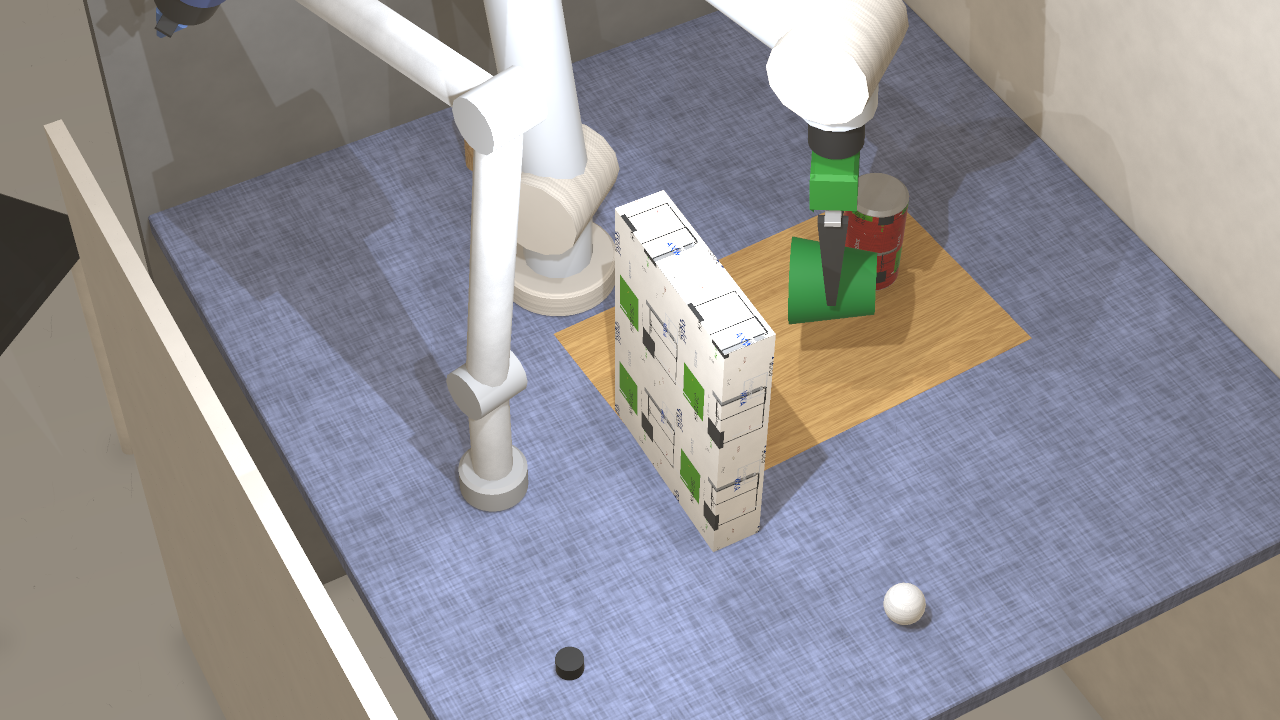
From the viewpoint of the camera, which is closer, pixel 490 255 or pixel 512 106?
pixel 512 106

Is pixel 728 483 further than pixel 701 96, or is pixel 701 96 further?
pixel 701 96

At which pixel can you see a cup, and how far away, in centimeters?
(813,287), 210.2 centimeters

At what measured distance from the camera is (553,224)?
217.7 cm

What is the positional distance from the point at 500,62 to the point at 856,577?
61.0 centimetres

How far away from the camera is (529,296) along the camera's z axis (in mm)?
2260

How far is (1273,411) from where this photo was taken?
2199mm

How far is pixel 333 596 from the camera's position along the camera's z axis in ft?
9.849

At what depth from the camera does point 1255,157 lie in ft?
7.004

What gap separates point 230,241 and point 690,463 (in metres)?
0.633

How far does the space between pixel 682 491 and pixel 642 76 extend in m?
0.646

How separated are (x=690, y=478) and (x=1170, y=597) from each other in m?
0.477

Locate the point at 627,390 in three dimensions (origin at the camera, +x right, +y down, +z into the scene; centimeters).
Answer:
(-1.3, 3.1, 213.1)

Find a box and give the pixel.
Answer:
[691,369]

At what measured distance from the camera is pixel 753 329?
187.2 cm

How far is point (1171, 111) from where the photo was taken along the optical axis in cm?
223.2

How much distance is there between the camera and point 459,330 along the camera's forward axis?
226.4cm

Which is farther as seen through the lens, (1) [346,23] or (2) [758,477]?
(2) [758,477]

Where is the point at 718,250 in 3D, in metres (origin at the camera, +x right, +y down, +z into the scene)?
(0.087, -0.121, 2.345)
